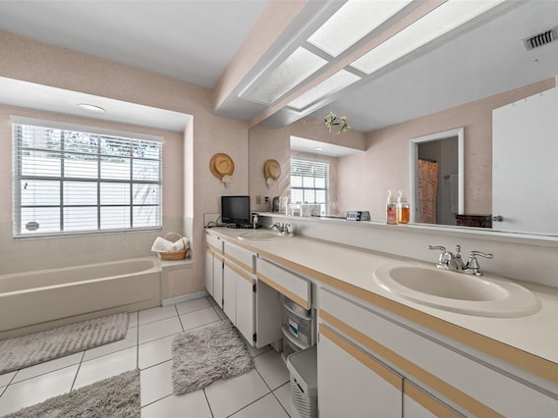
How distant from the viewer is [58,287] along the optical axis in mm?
2250

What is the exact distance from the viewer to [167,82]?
8.68 feet

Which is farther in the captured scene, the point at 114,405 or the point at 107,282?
the point at 107,282

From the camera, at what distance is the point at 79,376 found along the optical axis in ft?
5.33

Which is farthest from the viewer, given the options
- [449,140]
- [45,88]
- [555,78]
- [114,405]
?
[45,88]

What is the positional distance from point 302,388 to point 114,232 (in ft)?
10.3

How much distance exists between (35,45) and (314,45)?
2.54 metres

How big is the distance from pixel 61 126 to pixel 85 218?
115 centimetres

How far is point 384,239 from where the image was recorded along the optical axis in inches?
50.4

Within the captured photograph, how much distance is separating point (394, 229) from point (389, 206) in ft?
0.45

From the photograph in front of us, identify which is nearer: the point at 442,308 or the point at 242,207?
the point at 442,308

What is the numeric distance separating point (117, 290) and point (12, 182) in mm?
1730

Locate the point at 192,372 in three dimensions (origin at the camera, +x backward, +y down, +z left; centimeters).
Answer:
(-158, 117, 61)

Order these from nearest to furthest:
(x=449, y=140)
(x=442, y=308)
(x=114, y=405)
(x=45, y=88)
(x=442, y=308) < (x=449, y=140) < (x=114, y=405) < (x=45, y=88)

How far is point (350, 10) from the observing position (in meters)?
1.24

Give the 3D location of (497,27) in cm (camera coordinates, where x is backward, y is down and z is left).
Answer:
(-88, -80, -96)

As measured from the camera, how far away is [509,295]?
25.7 inches

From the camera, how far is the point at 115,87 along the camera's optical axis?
2.41m

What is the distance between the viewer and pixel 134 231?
322 cm

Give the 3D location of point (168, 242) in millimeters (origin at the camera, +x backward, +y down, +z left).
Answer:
(-3055, 462, 1487)

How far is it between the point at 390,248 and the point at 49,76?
3.29 meters

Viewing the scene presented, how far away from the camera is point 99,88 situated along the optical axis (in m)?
2.34

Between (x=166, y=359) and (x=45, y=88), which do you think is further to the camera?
(x=45, y=88)
